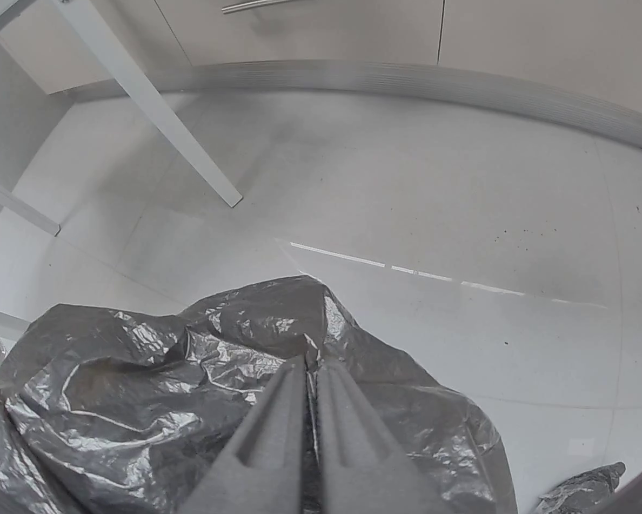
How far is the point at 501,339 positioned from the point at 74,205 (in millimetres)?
865

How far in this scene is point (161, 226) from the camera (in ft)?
1.47

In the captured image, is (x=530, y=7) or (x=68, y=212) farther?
(x=68, y=212)

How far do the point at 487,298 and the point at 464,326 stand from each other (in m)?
0.05

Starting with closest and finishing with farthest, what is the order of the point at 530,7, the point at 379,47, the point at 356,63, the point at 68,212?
the point at 530,7, the point at 379,47, the point at 356,63, the point at 68,212

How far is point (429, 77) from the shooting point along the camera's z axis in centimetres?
39.2

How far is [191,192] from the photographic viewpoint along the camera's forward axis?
46.2 centimetres

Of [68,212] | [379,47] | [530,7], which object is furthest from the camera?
[68,212]

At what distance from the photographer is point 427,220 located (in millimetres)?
372

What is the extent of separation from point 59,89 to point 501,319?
4.176 ft

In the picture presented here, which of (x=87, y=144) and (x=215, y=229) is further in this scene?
(x=87, y=144)

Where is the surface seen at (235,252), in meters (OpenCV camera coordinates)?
(-0.127, -0.005, 0.406)

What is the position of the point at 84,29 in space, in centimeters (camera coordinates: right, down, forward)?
(-19.7, -18.0, 13.4)

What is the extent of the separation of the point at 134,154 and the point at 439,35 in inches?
25.47

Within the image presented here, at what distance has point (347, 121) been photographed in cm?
45.4

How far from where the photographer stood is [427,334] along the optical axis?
1.075ft

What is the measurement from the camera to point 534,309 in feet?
1.01

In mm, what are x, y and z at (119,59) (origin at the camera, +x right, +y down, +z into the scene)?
(-184, -173, 176)

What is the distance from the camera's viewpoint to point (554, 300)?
1.003 feet

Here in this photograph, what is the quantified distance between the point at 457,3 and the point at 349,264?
1.167 feet

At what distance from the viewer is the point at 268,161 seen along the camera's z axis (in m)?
0.45

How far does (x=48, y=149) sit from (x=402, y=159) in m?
1.11

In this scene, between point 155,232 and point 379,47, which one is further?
point 155,232
